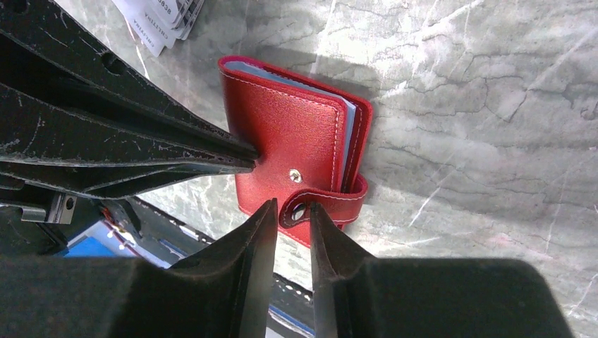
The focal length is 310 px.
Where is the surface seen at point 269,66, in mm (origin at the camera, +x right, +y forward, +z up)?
(-17, 146, 48)

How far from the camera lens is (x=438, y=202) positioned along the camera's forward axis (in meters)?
0.14

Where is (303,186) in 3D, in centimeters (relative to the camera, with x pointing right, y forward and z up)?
(-0.1, 16.0, -1.0)

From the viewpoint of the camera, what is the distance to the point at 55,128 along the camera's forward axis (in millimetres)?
98

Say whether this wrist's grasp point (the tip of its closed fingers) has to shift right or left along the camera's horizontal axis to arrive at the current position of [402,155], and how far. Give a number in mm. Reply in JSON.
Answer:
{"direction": "right", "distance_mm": 50}

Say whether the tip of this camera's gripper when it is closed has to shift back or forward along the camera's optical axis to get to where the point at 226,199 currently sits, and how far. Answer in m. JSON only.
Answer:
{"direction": "forward", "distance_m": 0.101}

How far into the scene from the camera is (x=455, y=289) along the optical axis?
31mm

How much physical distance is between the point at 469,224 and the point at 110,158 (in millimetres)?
153

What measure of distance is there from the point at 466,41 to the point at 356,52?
0.130 feet

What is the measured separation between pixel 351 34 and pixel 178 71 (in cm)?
12.1

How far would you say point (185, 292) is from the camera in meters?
0.04

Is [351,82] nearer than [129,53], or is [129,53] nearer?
[351,82]

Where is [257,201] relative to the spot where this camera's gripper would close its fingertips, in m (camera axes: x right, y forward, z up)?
(-0.024, 0.045, -0.003)

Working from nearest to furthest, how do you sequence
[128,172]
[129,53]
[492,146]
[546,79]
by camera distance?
[546,79], [492,146], [128,172], [129,53]

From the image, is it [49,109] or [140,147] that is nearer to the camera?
[49,109]

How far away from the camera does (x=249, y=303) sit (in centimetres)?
8.5

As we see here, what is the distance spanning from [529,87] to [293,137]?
0.301ft

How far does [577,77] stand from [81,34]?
0.16m

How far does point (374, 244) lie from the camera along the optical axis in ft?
0.60

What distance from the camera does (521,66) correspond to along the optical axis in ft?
0.32

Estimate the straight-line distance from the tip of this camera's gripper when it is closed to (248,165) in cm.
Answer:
3.5

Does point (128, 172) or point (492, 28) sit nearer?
point (492, 28)

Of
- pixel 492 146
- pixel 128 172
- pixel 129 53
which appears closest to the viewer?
pixel 492 146

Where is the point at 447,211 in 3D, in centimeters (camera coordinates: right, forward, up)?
(6.6, 14.2, -2.0)

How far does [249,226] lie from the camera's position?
0.348ft

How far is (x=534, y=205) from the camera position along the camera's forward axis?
0.12 m
